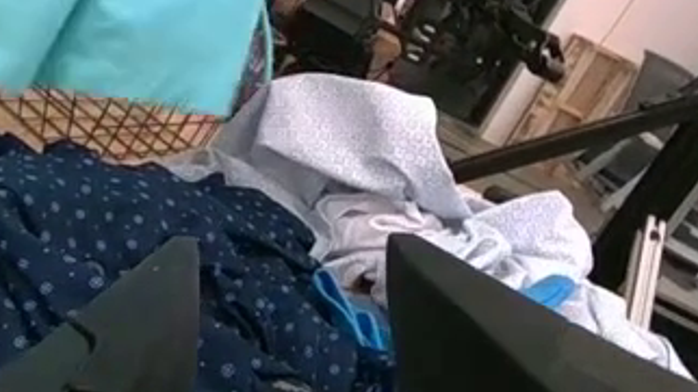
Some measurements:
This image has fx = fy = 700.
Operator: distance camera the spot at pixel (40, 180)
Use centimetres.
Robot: About 31.6 cm.
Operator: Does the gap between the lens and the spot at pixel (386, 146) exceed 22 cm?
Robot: Yes.
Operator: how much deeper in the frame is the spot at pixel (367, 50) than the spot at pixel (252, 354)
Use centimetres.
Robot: About 42.6 cm.
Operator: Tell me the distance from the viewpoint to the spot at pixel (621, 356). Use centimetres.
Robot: About 7.4 cm.
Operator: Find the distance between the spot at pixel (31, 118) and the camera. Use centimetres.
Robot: About 51.9 cm.
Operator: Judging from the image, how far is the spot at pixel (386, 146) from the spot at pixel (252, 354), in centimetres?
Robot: About 23.8 cm.
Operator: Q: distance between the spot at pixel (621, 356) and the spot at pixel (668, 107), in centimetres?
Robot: About 73.3 cm.
